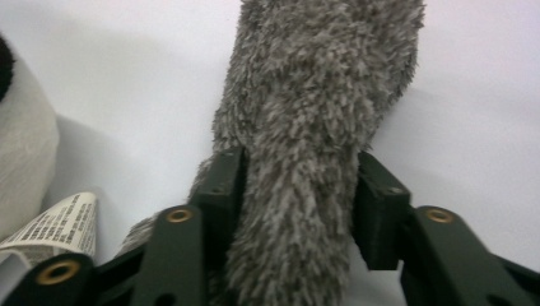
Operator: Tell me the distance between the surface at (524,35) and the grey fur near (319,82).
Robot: 13.3 centimeters
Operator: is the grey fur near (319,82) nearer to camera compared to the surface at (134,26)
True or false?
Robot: true
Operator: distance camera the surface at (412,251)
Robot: 6.8 centimeters
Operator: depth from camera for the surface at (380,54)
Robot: 8.5 centimeters
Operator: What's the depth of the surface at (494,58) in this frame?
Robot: 13.5 centimeters
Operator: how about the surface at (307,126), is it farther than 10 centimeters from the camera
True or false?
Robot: false
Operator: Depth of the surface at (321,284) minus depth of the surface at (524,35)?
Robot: -7.2 centimeters
